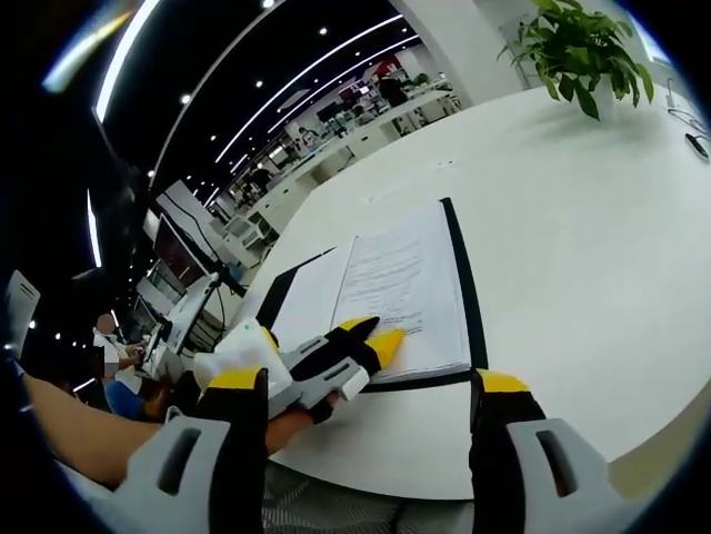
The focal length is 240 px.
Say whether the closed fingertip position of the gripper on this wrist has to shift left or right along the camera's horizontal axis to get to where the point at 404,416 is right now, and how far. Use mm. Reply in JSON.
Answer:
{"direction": "right", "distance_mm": 34}

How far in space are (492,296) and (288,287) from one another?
0.440 meters

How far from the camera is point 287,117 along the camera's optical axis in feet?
16.580

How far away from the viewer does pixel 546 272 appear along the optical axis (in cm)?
19.4

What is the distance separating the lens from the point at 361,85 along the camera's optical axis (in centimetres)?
381.3

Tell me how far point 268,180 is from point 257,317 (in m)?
4.948

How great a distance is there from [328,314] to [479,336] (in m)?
0.223

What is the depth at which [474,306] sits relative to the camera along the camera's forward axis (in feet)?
0.736

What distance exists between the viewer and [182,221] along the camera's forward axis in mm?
3565

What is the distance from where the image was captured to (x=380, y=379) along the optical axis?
0.226 m

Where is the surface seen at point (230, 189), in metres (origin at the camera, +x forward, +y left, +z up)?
(5.125, 3.488, 2.165)

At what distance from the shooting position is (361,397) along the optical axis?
0.230 meters

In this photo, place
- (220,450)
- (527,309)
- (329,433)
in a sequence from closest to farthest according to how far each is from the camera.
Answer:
1. (220,450)
2. (527,309)
3. (329,433)

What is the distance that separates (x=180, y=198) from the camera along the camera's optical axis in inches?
142.92

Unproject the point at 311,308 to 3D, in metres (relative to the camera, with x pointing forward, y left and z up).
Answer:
(0.396, 0.092, -0.062)

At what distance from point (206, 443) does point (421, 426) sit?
0.570ft

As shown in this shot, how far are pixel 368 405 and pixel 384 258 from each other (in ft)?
0.716

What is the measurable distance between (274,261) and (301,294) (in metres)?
0.333

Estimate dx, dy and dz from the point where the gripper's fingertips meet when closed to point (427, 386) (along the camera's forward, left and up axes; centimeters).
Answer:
(7.3, -5.5, -4.6)

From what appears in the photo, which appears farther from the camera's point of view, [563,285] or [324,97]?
[324,97]

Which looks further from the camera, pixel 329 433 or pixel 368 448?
pixel 329 433

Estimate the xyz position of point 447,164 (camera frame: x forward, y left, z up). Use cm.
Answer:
(49.8, -19.9, 26.2)

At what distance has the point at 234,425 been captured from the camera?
81 millimetres

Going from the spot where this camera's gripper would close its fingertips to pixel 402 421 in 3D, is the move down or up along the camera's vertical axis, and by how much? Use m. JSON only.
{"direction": "down", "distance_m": 0.077}

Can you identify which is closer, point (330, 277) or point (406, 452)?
point (406, 452)

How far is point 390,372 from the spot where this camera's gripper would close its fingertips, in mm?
105

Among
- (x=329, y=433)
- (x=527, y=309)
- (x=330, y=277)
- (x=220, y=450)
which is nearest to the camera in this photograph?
(x=220, y=450)
